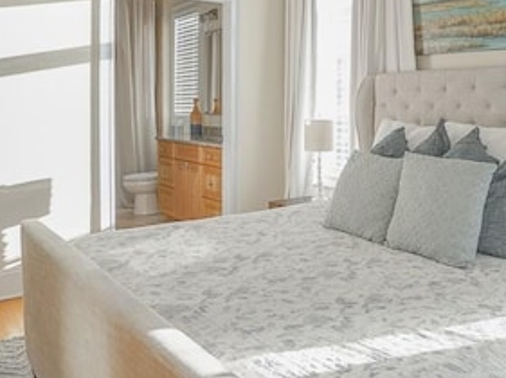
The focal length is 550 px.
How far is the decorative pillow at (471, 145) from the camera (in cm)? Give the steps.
Edge pixels: (444, 154), (498, 162)
Actual size ≈ 24.1 cm
Size in pixels = √((498 − 444)² + (162 − 154)²) = 55 px
Depth = focal length × actual size ÷ size in pixels = 550 × 24.1 ÷ 55 = 241.0 cm
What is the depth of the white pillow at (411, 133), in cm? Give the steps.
Edge pixels: (375, 129), (431, 133)
Actual size ≈ 29.8 cm
Size in pixels = √((431 − 375)² + (133 − 129)²) = 56 px
Depth = focal length × actual size ÷ size in pixels = 550 × 29.8 ÷ 56 = 292.7 cm
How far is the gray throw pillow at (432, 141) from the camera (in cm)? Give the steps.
Edge pixels: (443, 119), (413, 152)
Actual size ≈ 21.7 cm
Size in pixels = √((443 − 413)² + (152 − 119)²) = 45 px
Depth = focal length × actual size ÷ size in pixels = 550 × 21.7 ÷ 45 = 265.2 cm
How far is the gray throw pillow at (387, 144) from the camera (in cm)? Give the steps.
Edge pixels: (371, 148), (408, 148)
Actual size ≈ 19.3 cm
Size in pixels = 408 − 371 = 37 px
Depth = focal length × actual size ÷ size in pixels = 550 × 19.3 ÷ 37 = 286.9 cm
